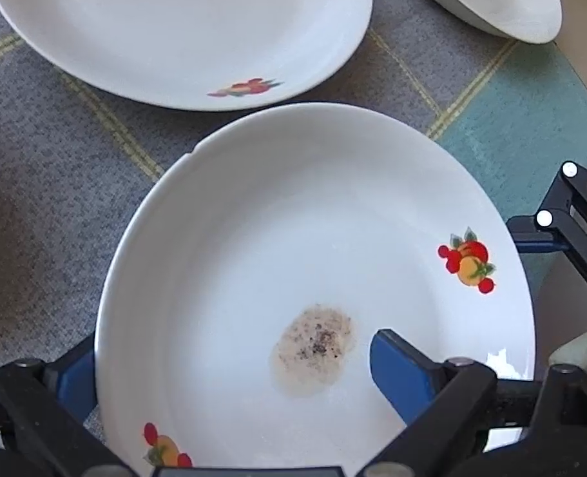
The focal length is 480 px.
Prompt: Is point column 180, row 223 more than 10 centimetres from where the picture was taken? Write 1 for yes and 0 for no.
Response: 1

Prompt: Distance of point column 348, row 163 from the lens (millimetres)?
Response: 179 millimetres.

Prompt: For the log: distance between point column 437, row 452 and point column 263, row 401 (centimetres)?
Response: 10.0 centimetres.

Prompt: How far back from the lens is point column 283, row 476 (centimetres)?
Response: 6.3 centimetres.

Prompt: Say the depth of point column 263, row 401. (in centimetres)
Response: 16.2 centimetres.

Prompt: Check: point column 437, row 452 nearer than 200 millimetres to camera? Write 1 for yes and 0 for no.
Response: 1

